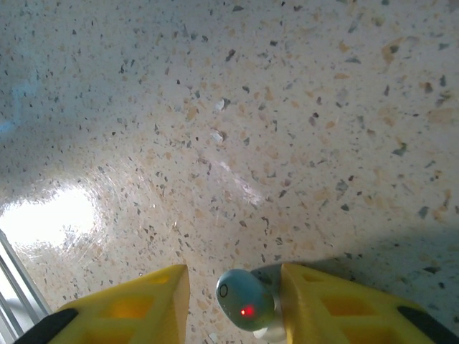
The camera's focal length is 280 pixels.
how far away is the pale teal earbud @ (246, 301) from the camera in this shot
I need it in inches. It's about 3.3 inches away.
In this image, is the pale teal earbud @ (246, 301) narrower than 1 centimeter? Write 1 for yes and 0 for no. 0
